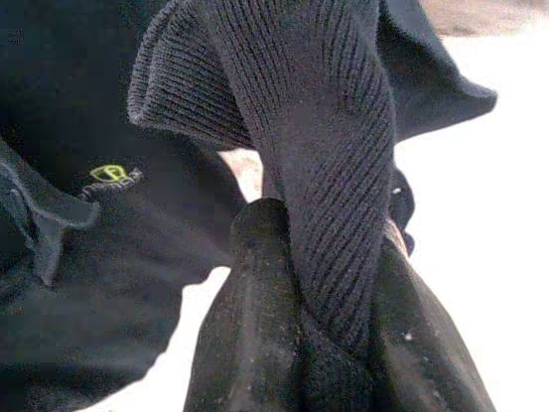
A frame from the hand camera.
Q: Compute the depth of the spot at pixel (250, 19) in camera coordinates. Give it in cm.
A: Estimated at 7.4 cm.
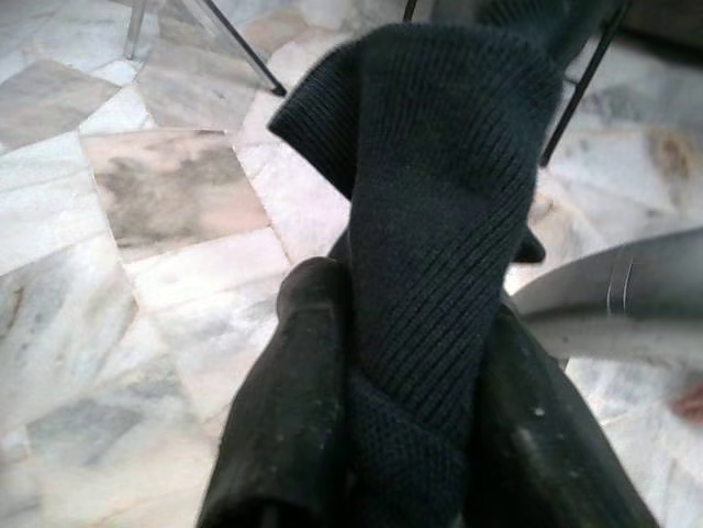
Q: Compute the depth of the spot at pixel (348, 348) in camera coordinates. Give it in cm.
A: Estimated at 6.4 cm.
